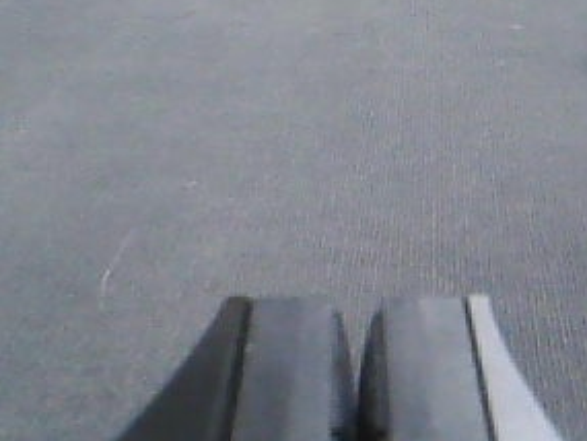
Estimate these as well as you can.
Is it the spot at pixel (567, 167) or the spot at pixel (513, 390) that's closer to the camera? The spot at pixel (513, 390)
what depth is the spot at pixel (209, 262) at Roughly 43.2 cm
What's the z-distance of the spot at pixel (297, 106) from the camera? Roughly 58.1 cm
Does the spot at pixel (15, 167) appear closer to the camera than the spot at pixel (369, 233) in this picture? No
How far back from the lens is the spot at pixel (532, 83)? Roughly 59.7 cm
